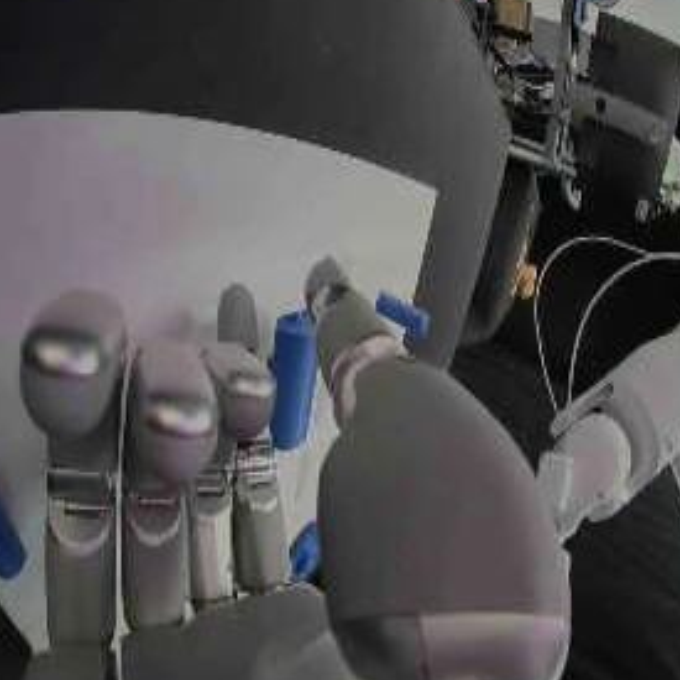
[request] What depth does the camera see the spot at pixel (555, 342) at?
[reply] Close to 2537 millimetres.
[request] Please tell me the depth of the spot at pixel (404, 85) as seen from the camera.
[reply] Depth: 222 millimetres.
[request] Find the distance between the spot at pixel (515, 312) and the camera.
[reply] Its depth is about 2645 millimetres.
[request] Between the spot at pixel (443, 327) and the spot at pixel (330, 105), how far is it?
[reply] Looks like 421 millimetres.
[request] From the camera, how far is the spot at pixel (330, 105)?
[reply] Close to 169 millimetres.
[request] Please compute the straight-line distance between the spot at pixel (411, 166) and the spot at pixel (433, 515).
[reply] Straight line: 261 millimetres.
